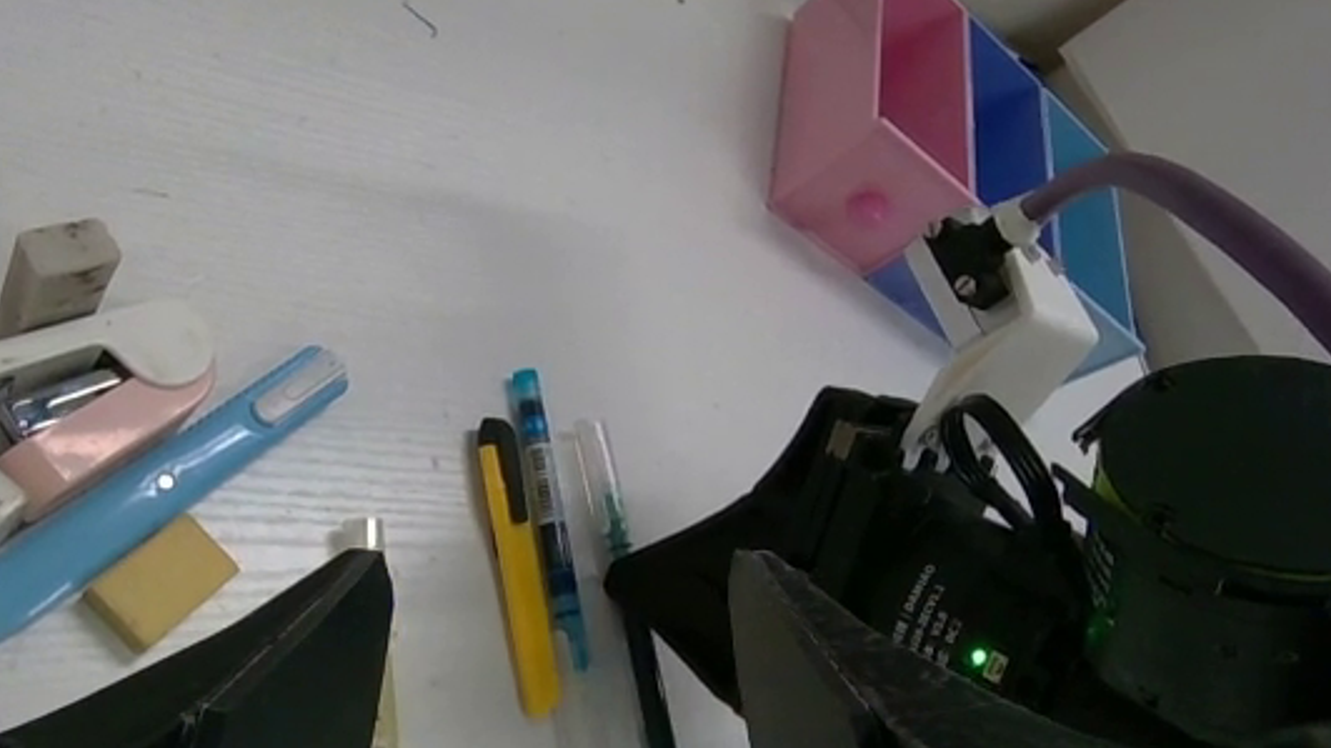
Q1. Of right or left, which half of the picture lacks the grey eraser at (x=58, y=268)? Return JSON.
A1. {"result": "right"}

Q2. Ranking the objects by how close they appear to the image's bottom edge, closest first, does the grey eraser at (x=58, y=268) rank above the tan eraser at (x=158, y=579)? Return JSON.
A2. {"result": "no"}

